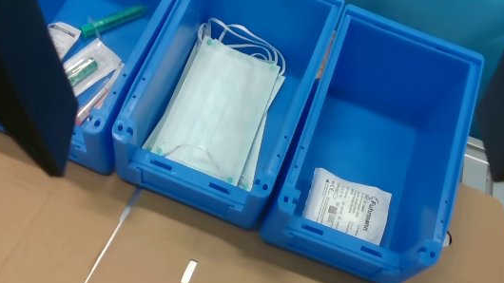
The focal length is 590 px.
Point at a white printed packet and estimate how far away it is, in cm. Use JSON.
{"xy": [354, 208], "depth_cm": 60.6}
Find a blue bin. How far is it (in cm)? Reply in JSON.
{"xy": [388, 122], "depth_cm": 69.5}
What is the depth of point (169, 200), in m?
0.606
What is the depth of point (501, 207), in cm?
70.8
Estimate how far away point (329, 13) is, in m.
0.589
